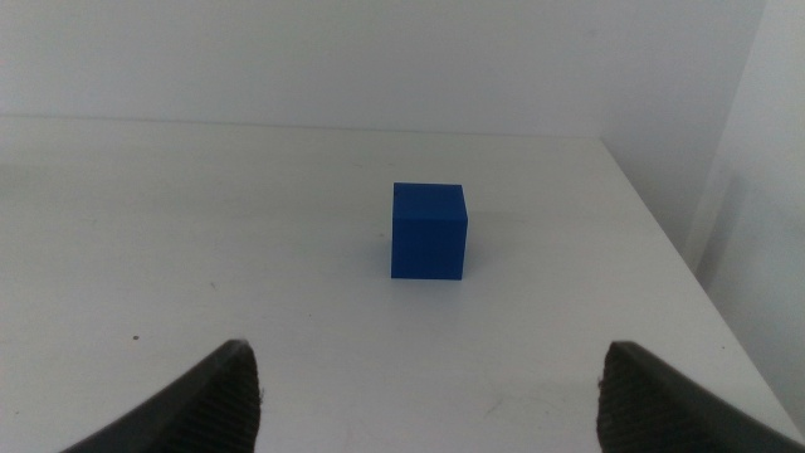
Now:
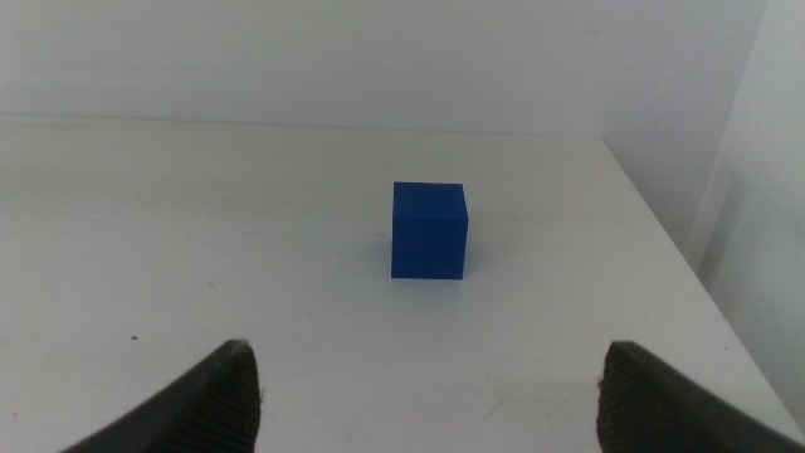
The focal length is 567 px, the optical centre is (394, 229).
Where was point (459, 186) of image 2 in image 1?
[459, 187]
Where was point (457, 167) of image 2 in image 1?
[456, 168]
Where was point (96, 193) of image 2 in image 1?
[96, 193]
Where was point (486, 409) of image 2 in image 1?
[485, 409]
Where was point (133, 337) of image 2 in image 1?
[134, 337]
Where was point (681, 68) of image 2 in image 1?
[679, 70]
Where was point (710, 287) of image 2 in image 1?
[708, 288]
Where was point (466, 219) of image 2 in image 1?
[465, 220]
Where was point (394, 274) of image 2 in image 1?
[394, 275]
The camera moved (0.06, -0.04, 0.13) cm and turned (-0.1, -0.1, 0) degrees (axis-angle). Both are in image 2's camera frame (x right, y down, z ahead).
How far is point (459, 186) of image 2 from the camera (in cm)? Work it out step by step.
Same point in image 1: (459, 187)
Lens distortion: small
Without the rotation = (459, 187) rotated by (0.1, 0.1, 0) degrees = (460, 186)
Parallax in x = 460 - 459 = 1 px, too small to triangulate
Depth by eye ≈ 41.2 cm
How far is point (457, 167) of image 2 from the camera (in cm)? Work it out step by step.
Same point in image 1: (456, 168)
Lens distortion: small
Without the rotation = (456, 168) rotated by (0.1, 0.1, 0) degrees = (457, 167)
Parallax in x = 457 - 457 = 0 px, too small to triangulate
Depth by eye ≈ 56.7 cm
